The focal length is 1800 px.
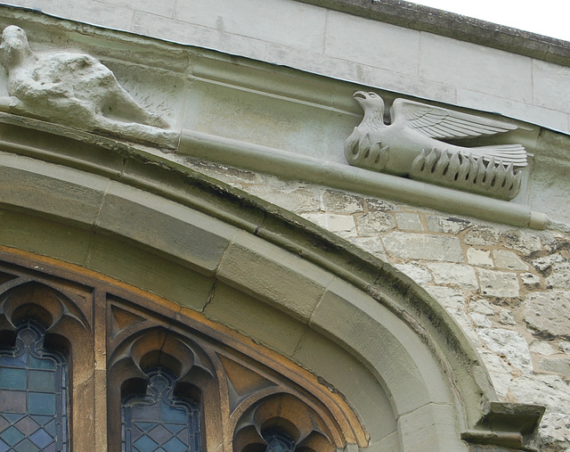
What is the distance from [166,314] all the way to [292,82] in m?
1.51

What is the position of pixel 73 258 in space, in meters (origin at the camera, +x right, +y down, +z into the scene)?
(-0.81, 0.13, 6.91)

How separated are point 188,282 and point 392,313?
82 cm

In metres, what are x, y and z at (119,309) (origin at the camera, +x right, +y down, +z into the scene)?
(-0.62, 0.31, 6.76)

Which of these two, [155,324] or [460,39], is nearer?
[155,324]

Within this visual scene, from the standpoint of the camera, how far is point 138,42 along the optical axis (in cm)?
759

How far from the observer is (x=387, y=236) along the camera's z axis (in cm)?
717

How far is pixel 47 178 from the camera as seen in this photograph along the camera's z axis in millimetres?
6795

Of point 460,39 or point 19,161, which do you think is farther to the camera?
point 460,39

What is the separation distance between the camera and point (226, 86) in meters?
7.74

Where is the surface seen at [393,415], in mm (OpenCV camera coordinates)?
(388, 681, 6452)

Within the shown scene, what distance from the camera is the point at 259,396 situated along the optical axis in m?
6.54

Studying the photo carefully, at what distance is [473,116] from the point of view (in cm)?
799

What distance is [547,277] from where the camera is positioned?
727 cm

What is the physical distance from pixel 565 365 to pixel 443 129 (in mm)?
1528

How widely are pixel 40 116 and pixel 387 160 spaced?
1500mm

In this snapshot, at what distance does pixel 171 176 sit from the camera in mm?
6958

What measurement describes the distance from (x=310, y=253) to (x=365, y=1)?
91.0 inches

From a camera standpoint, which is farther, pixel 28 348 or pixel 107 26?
pixel 107 26

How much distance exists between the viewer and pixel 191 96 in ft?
25.2

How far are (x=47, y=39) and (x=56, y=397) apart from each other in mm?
1780
